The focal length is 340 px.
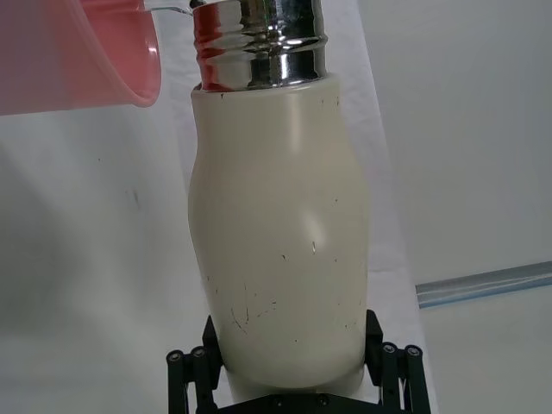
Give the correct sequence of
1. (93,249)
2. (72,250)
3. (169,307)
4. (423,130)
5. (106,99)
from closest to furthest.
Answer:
1. (106,99)
2. (72,250)
3. (93,249)
4. (169,307)
5. (423,130)

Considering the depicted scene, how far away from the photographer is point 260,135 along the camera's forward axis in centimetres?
10.1

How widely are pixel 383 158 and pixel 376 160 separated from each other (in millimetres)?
12

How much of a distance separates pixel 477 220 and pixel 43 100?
77.0cm

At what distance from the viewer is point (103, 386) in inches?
7.81

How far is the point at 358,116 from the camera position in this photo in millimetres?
526

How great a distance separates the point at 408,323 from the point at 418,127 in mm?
380

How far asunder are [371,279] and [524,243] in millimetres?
421

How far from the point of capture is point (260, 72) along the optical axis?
0.320 feet

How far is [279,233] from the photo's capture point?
110mm

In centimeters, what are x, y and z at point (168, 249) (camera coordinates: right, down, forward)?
(-11.6, 3.9, 35.6)

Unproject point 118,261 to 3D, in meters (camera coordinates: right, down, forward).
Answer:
(-0.116, 0.036, 0.244)

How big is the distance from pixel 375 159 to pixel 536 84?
1.338ft

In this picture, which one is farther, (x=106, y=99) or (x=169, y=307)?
(x=169, y=307)

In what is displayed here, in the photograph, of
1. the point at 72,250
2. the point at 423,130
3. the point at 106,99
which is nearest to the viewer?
the point at 106,99

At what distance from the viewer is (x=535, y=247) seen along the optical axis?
0.70 meters

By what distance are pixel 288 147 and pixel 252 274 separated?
46mm

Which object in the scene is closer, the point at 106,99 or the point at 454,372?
the point at 106,99

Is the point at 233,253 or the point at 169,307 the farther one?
the point at 169,307

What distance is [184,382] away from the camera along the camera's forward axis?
14.2 cm

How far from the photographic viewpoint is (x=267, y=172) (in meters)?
0.10

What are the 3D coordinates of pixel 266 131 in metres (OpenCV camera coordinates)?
(-0.004, -0.024, 0.100)

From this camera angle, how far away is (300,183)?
106 millimetres
